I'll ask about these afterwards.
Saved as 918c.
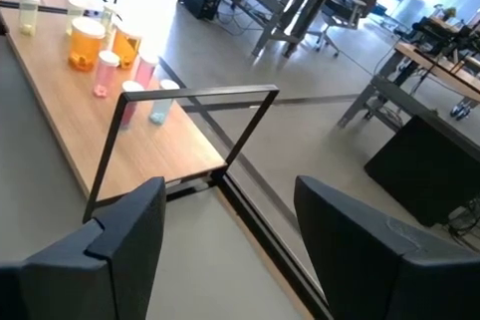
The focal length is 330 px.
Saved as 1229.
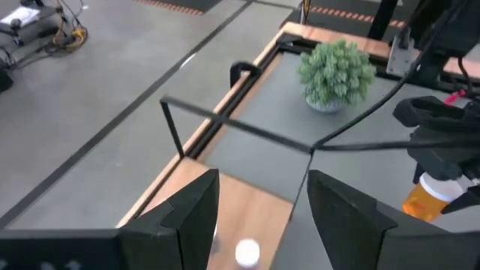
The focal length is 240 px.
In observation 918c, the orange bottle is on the left.
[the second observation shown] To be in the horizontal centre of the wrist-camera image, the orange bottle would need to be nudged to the left.
